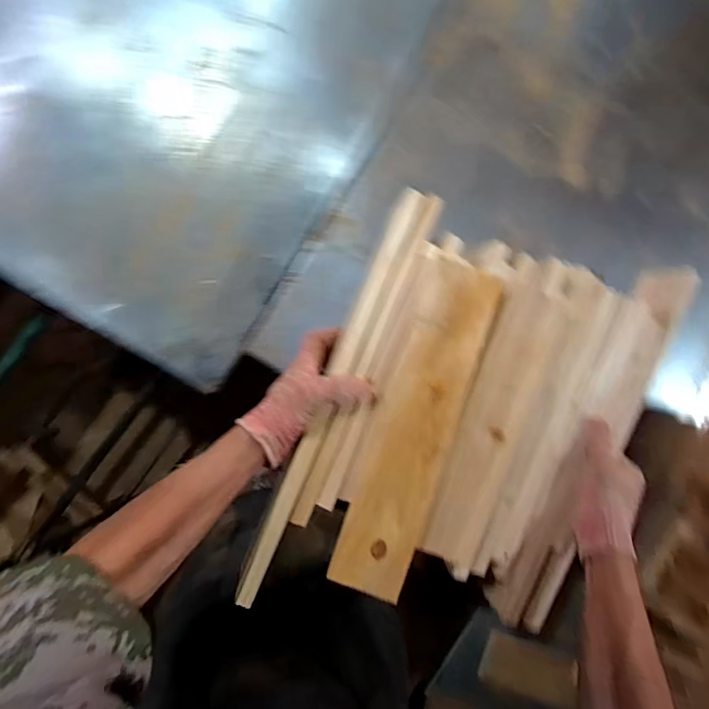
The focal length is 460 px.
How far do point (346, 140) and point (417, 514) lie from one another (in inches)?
20.77

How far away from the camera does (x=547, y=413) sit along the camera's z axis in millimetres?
543

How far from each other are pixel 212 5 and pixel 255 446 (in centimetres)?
66.9

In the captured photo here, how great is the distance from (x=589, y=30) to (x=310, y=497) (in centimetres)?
81.8

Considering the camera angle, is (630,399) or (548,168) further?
(548,168)

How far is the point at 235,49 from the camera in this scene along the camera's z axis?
693 mm

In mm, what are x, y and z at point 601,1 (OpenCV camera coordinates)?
(385, -549, 714)

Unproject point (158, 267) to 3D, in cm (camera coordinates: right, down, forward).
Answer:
(-27.5, -12.3, 64.4)

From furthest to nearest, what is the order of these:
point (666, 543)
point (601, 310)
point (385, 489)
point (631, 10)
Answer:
point (631, 10) → point (666, 543) → point (601, 310) → point (385, 489)

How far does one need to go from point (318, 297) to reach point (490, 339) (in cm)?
28.2

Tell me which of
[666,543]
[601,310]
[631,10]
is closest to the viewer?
[601,310]

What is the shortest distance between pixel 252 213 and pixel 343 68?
266 mm

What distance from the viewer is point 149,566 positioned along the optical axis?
39.9 cm

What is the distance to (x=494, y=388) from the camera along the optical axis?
1.669 ft

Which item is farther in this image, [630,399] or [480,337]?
[630,399]

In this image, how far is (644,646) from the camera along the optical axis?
449 millimetres

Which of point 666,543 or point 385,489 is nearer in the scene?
point 385,489

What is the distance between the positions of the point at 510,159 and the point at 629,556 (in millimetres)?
534

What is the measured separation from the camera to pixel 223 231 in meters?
0.650

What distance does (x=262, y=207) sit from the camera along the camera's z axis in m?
0.656

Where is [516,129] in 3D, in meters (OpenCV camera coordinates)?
(0.241, -0.333, 0.680)

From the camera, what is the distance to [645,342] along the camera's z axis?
56.8 centimetres

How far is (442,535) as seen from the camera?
0.509 meters
